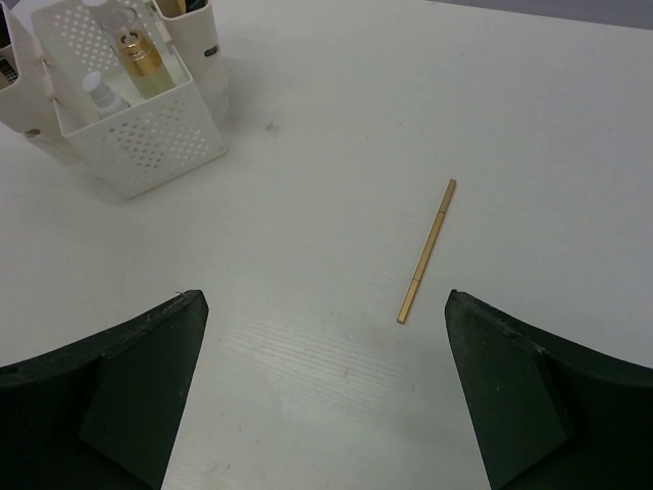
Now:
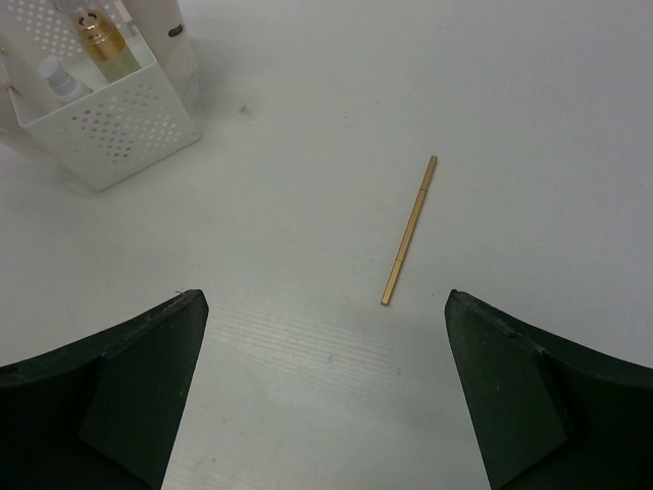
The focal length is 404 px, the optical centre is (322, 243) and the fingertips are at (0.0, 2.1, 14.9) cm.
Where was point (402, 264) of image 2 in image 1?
[419, 283]
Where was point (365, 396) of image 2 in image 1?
[379, 411]
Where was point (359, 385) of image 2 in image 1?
[373, 400]
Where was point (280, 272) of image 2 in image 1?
[299, 285]
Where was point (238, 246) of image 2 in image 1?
[259, 259]
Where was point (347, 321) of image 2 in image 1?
[363, 336]
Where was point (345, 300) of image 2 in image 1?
[362, 316]
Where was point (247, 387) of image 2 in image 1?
[263, 396]
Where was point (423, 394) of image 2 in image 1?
[437, 412]
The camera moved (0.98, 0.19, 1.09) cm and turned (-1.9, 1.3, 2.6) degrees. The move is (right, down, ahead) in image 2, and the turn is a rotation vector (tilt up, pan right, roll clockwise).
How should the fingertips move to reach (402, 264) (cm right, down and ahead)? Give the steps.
In image 1: (419, 283)
Lens distortion: small
With the camera's turn undone = (419, 283) rotated by (1.9, -1.3, -2.6) degrees = (411, 265)
Shift in x = 411 − 402 = 9 px, too small to triangulate
Depth ≈ 34.0 cm
Right of the camera = (x − centre x) × depth ÷ focal length = (402 − 322) × 34.0 ÷ 404 = 6.7 cm
Down from the camera = (y − centre y) × depth ÷ focal length = (264 − 243) × 34.0 ÷ 404 = 1.8 cm
From the fingertips = (right, down, depth) − fingertips = (6.7, 1.8, 34.0) − (0.0, 2.1, 14.9) = (6.7, -0.3, 19.1) cm
Between the fingers? no
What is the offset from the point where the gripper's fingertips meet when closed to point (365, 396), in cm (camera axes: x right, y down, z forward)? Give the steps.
In image 1: (379, 411)
Lens distortion: small
With the camera's turn undone = (379, 411) rotated by (1.9, -1.3, -2.6) degrees = (376, 393)
Shift in x = 376 − 365 = 11 px
Pixels from centre = 376 − 322 = 54 px
Depth = (focal length × move right − pixels from centre × move ahead) ÷ shift = (404 × 0.98 − 54 × 1.09) ÷ 11 = (395.92 − 58.86) ÷ 11 = 337.06 ÷ 11 = 30.6 cm
Right of the camera = (x − centre x) × depth ÷ focal length = (365 − 322) × 30.6 ÷ 404 = 3.3 cm
Down from the camera = (y − centre y) × depth ÷ focal length = (396 − 243) × 30.6 ÷ 404 = 11.6 cm
From the fingertips = (right, down, depth) − fingertips = (3.3, 11.6, 30.6) − (0.0, 2.1, 14.9) = (3.3, 9.5, 15.7) cm
Between the fingers? no
